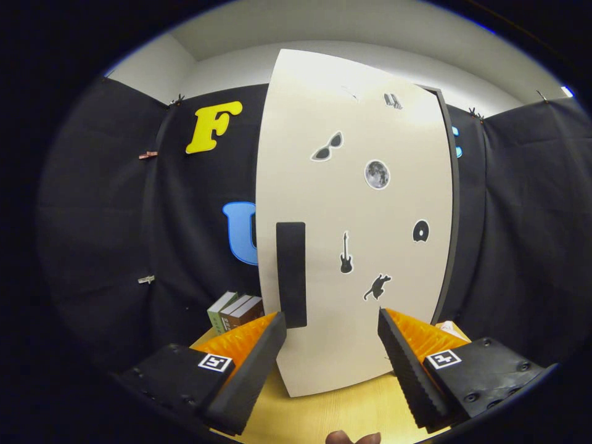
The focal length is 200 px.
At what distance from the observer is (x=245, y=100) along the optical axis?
0.719 metres

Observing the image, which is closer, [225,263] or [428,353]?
[428,353]

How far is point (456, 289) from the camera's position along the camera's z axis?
0.742 m

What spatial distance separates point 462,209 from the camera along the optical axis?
0.711m

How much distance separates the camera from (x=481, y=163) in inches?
25.96

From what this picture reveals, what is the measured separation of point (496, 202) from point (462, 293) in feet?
1.934

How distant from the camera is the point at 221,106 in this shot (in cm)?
73.1

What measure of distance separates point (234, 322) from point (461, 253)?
1.013m

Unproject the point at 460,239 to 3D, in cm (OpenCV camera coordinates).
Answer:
(77.0, 8.9, 72.3)

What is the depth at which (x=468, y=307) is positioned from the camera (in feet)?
2.318

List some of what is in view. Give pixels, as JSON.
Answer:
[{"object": "shut cabinet door", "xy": [357, 209]}]

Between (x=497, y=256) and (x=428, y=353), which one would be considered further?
(x=497, y=256)

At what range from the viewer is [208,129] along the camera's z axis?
2.434 feet

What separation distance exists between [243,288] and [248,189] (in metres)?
0.437

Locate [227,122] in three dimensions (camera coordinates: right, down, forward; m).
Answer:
(-0.311, -0.481, 0.731)

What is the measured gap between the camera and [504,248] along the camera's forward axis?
1.846 feet

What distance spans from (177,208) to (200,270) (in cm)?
30.2
